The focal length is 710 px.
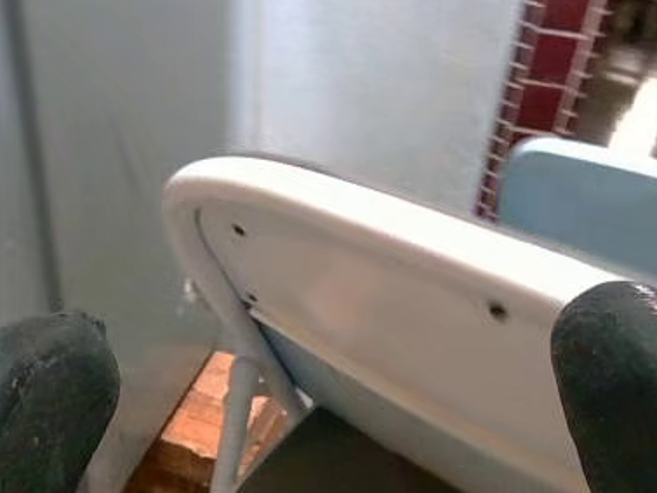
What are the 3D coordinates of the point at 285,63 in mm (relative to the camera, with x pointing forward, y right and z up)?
(784, -48, 199)

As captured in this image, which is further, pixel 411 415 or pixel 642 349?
pixel 411 415

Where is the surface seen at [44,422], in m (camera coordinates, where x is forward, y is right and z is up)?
(0.074, -0.031, -0.019)

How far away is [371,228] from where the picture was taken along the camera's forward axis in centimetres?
29.2

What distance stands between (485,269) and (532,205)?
1.166ft

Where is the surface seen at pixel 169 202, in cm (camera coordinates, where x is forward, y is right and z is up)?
(36.9, -8.4, 2.3)

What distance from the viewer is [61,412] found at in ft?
0.260

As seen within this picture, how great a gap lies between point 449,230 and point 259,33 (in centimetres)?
55.8

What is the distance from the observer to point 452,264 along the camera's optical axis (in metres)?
0.274

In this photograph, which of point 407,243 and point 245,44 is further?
point 245,44

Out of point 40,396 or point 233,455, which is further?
point 233,455

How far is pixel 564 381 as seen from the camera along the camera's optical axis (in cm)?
10.0

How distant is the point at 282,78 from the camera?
793 millimetres

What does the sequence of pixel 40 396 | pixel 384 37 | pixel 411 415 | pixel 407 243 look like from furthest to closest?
pixel 384 37, pixel 411 415, pixel 407 243, pixel 40 396

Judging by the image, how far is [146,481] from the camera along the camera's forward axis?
2.775 ft

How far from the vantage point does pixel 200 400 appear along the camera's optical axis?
2.852 ft

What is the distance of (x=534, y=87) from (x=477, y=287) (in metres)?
0.526

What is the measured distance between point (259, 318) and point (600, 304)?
0.347 metres

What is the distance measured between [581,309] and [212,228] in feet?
0.944

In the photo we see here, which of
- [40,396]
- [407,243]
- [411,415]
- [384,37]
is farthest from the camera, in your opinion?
[384,37]

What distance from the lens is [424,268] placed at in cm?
28.2

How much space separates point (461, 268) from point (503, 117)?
49.5 cm

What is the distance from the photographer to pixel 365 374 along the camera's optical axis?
396 mm
